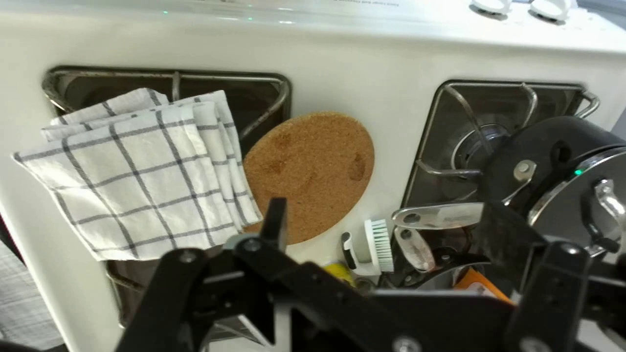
(1) Estimate the real-world distance between the surface at column 589, row 275 and the surface at column 250, row 173. Report lengths in meters.
Solution: The real-world distance between the surface at column 589, row 275 and the surface at column 250, row 173 is approximately 0.278 meters.
(2) Locate the brush and estimate the distance from the camera (meters).
Solution: column 379, row 247, 0.510 meters
(3) which one closer to camera, the surface at column 352, row 127 or the surface at column 562, row 264?
Solution: Looking at the surface at column 352, row 127 and the surface at column 562, row 264, the camera sits closer to the surface at column 562, row 264.
(4) Am I right that the surface at column 118, row 133 is closer to the camera than the board, or not? True or false?
Solution: True
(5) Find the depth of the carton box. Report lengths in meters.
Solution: I can't spot any carton box.
